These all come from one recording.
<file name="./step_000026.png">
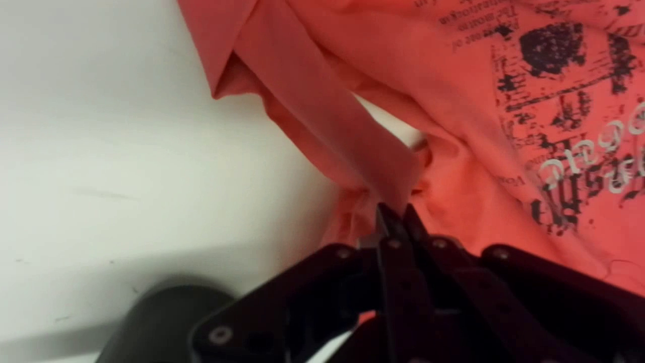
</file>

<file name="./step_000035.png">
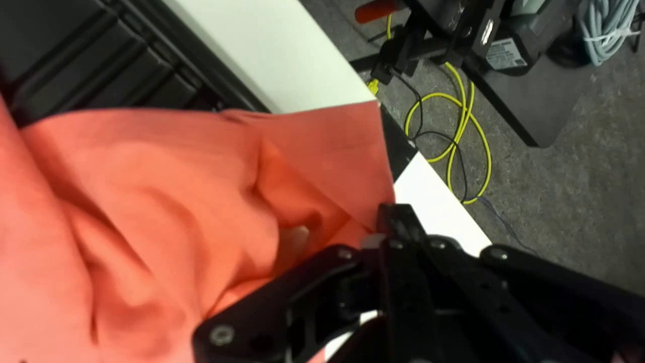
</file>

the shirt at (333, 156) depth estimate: 172 mm.
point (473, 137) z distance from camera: 1317 mm.
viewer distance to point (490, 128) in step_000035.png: 1339 mm.
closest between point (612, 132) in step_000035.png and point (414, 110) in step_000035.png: Point (414, 110) in step_000035.png.
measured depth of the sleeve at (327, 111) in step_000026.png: 181 mm.
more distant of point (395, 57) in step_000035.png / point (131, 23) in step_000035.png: Point (395, 57) in step_000035.png.
